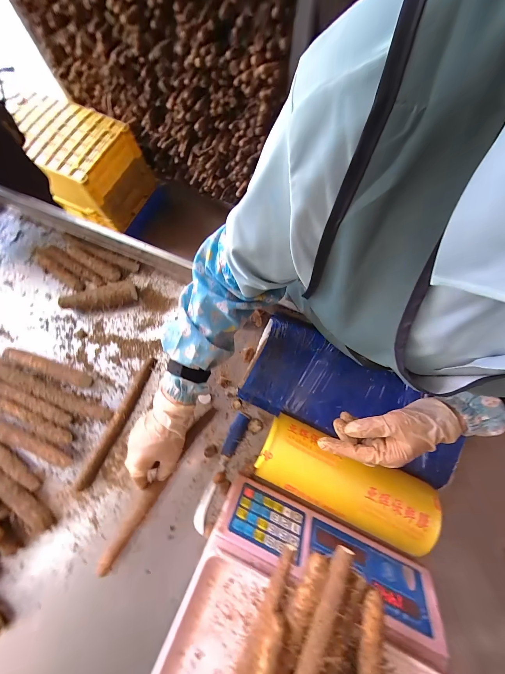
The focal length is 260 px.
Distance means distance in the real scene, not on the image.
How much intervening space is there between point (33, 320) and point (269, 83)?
0.982m

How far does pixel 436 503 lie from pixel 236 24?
1270 millimetres

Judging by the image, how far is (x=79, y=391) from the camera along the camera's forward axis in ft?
1.705

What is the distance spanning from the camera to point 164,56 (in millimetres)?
1006

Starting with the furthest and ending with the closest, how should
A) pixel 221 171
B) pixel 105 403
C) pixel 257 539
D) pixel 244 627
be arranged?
pixel 221 171
pixel 105 403
pixel 257 539
pixel 244 627

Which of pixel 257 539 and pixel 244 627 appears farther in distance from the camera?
pixel 257 539

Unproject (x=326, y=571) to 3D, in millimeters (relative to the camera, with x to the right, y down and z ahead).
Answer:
(84, 264, 296)

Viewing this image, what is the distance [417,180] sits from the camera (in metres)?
0.142

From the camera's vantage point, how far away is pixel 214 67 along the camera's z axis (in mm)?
931

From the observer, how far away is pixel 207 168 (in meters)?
1.268

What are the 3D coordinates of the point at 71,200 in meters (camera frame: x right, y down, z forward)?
(-0.948, -0.717, 1.374)

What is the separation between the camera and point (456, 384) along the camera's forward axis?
9.61 inches

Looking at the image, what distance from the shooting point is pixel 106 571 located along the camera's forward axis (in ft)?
1.361

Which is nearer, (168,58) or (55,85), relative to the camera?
(168,58)

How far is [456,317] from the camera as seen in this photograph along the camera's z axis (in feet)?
0.628

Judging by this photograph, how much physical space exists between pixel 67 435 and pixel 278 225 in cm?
51.4

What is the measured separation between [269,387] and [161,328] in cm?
26.0

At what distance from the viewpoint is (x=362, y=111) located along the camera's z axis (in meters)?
0.132

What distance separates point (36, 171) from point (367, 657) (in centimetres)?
127.6

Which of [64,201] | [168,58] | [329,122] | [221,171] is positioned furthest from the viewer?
[64,201]

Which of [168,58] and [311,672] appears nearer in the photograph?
[311,672]

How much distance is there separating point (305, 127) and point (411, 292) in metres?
0.132

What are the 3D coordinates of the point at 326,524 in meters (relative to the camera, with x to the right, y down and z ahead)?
(0.118, 0.301, 0.421)
